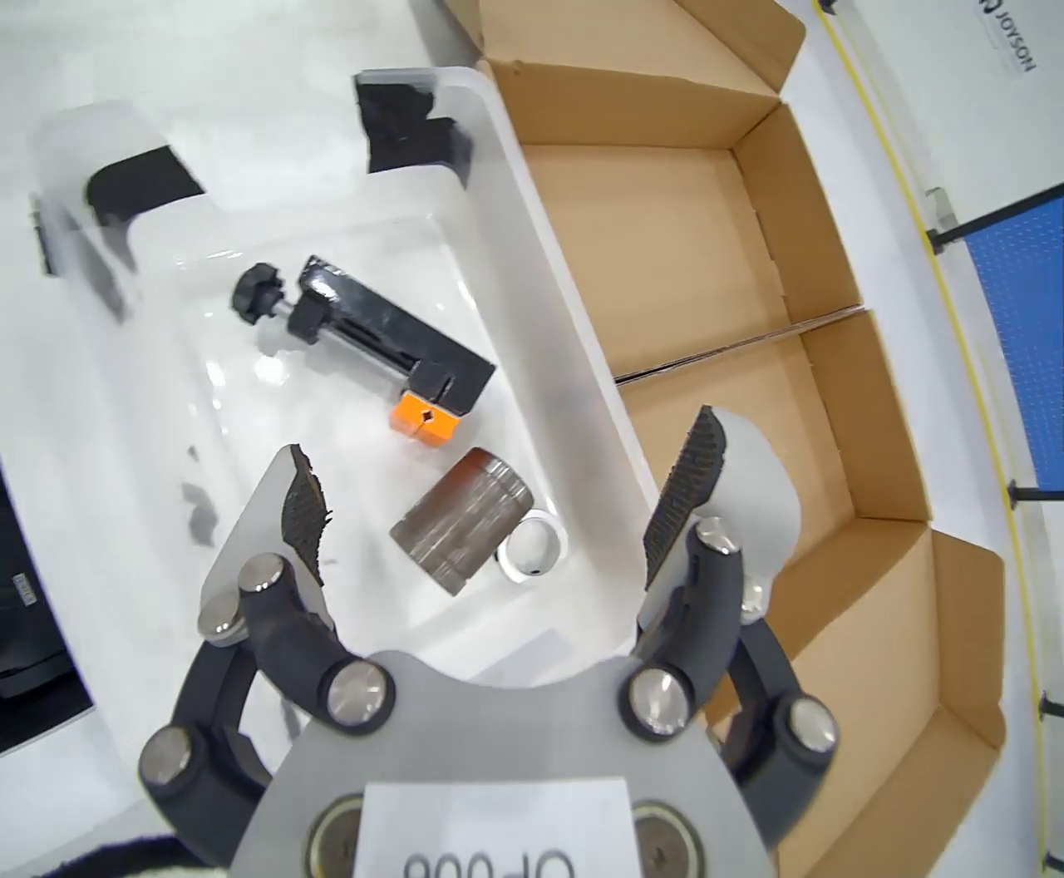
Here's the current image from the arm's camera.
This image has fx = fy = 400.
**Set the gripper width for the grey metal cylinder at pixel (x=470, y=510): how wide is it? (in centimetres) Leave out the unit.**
4.8

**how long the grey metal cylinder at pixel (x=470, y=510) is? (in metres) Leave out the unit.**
0.069

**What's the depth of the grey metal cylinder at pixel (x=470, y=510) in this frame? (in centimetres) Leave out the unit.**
21.4

